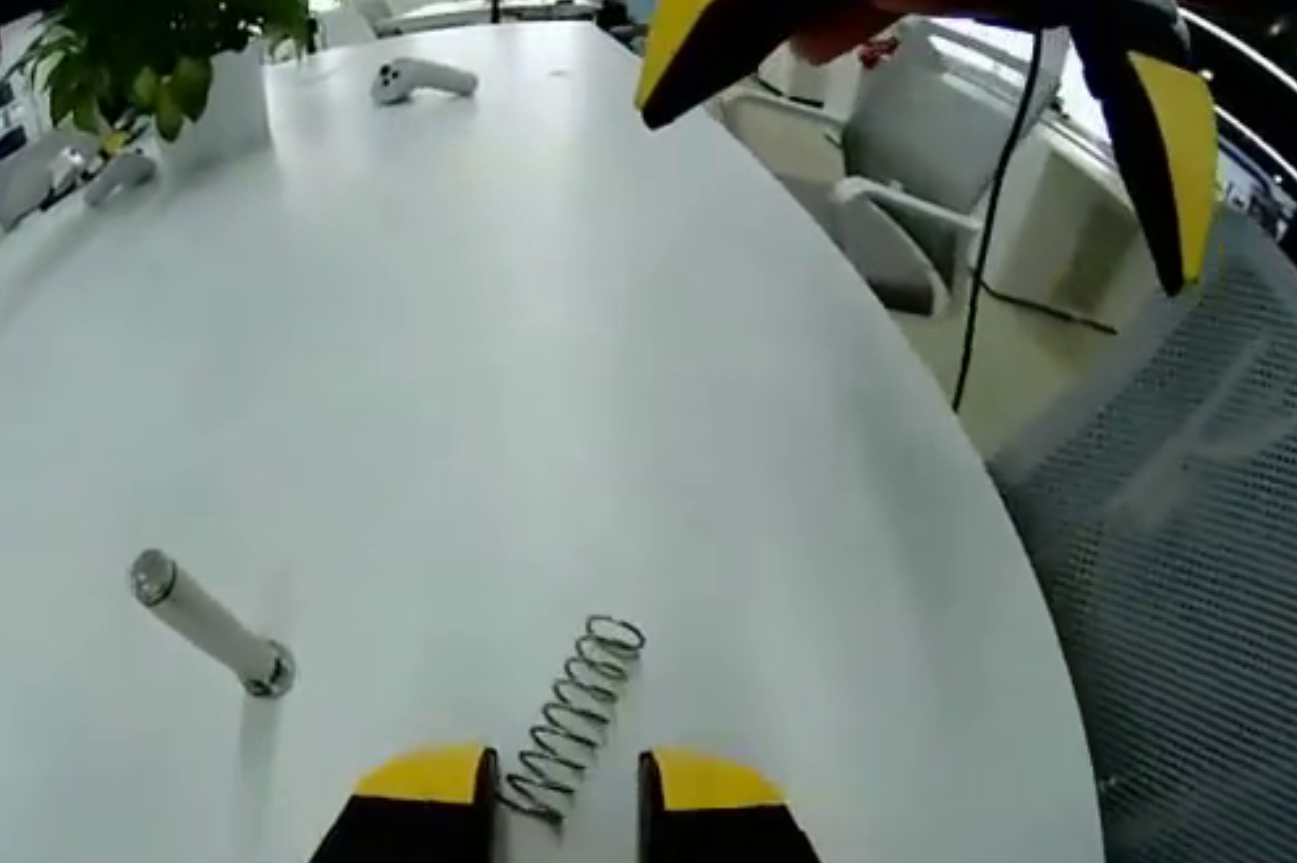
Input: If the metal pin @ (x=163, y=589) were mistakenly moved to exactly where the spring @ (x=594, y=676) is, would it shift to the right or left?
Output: right
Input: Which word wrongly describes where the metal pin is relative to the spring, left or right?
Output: right
